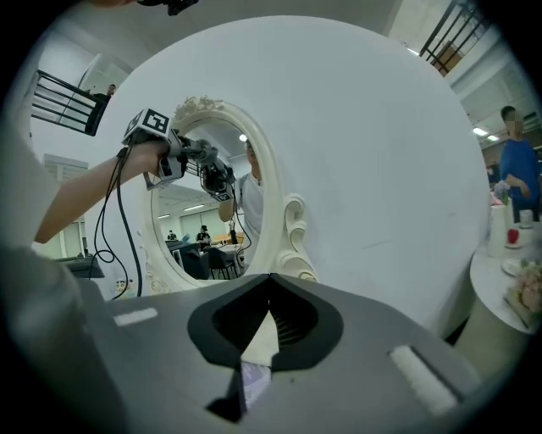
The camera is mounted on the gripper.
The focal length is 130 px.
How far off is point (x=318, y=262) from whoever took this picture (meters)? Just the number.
0.29
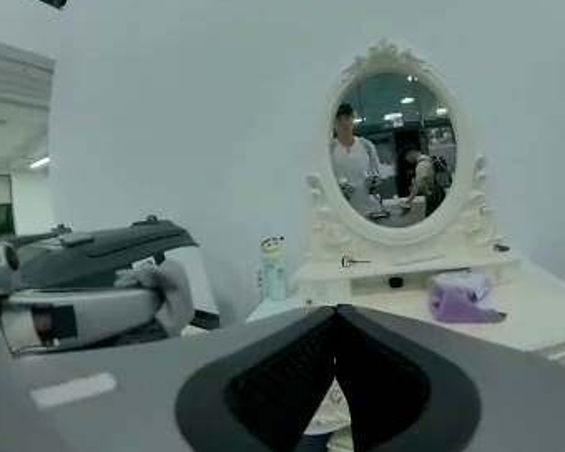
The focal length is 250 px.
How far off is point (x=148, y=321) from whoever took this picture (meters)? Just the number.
0.17
